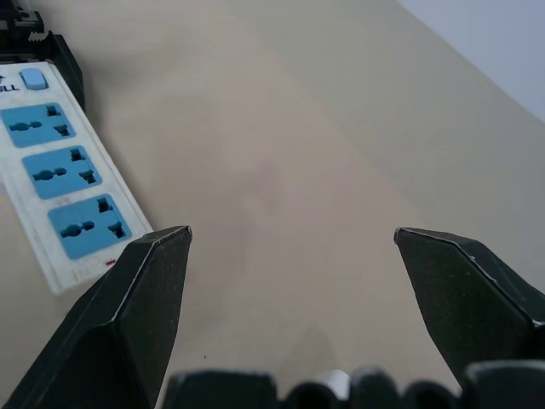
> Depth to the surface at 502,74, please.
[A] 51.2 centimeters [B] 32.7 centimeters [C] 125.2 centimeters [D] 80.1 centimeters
[A] 51.2 centimeters
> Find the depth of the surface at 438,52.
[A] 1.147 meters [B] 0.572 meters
[B] 0.572 meters
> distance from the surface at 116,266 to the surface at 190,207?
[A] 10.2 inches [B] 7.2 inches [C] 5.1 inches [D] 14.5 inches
[B] 7.2 inches
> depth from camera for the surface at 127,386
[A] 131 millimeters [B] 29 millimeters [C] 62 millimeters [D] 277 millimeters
[C] 62 millimeters
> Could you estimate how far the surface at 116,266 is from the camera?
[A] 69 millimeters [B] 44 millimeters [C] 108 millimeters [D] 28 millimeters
[A] 69 millimeters
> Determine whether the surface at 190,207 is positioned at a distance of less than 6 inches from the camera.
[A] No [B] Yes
[A] No
